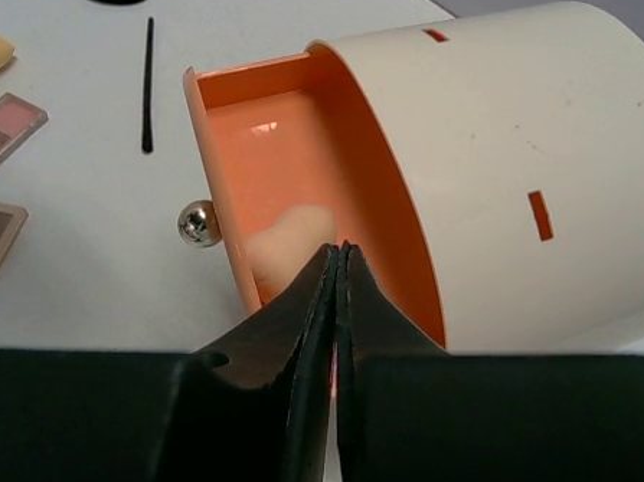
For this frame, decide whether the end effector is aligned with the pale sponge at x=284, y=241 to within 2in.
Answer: no
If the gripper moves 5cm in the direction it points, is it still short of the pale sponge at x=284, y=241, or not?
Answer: yes
